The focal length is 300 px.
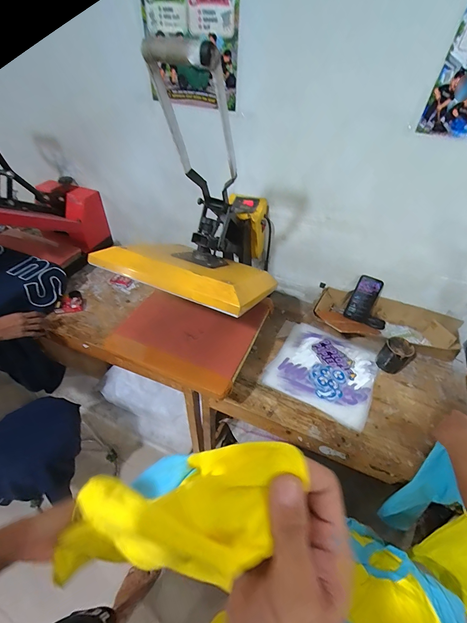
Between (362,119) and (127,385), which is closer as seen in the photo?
(362,119)

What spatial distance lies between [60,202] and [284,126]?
934 millimetres

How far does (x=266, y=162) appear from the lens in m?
1.092

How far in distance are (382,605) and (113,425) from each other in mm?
1387

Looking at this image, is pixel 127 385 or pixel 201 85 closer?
pixel 201 85

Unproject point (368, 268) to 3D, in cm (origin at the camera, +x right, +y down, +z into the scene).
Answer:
(48.1, -15.3, 105.9)

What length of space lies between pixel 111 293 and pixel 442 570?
145.7cm

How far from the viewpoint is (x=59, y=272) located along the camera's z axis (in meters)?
1.130

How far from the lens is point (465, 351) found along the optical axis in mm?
1030

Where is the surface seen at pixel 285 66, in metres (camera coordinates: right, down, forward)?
(0.162, -0.758, 0.930)

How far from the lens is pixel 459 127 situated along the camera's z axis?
71.8 cm

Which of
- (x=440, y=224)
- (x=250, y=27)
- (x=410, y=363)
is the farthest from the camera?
(x=410, y=363)

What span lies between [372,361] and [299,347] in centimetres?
25.0

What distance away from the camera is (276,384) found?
3.033 feet

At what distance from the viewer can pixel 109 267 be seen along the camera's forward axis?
27.68 inches

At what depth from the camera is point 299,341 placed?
3.479ft

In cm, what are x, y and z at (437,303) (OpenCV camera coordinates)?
(70.7, -2.6, 102.8)

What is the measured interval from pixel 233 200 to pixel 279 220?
0.175 m

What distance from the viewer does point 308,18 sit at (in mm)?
889

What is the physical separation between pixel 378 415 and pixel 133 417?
1255mm

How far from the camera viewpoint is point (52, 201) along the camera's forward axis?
118.3cm

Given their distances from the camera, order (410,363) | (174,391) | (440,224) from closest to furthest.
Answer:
(440,224), (410,363), (174,391)

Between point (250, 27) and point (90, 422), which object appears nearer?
point (250, 27)
